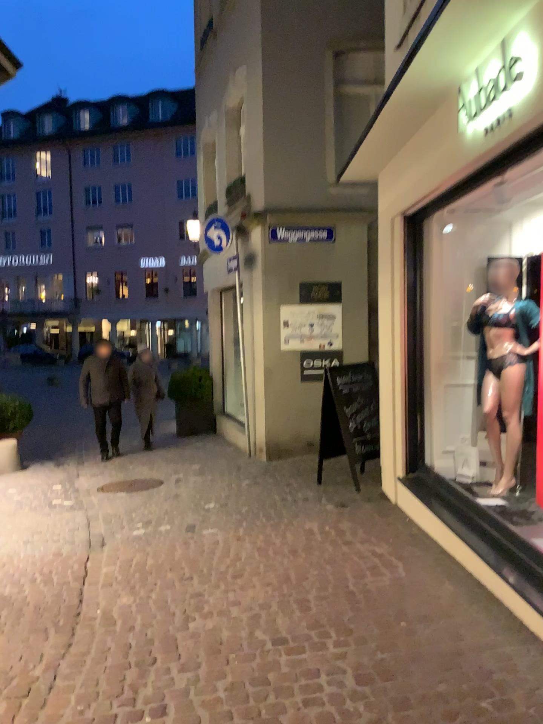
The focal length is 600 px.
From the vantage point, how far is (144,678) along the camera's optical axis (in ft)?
8.54

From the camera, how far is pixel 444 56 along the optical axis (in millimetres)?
3100

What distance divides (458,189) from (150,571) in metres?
3.20

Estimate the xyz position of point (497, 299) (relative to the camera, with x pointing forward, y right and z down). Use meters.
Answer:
(4.52, 1.72, -0.41)

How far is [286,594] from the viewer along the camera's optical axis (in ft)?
11.2

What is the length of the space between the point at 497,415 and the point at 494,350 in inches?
19.4

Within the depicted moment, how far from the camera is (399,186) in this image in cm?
475

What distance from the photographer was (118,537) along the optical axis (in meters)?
4.70

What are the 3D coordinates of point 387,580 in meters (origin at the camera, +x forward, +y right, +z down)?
(3.54, 0.69, 1.33)

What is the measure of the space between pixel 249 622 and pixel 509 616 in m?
1.30

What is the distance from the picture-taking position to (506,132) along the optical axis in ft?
9.85

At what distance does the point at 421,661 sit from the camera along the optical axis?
2.60 metres

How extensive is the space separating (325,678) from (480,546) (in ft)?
4.92

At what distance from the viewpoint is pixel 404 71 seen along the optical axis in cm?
331

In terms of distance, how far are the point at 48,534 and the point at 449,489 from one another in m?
3.17

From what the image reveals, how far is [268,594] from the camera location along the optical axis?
3.44 metres

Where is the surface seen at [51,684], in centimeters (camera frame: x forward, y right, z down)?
(259, -95, 143)

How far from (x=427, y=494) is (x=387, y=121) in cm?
274
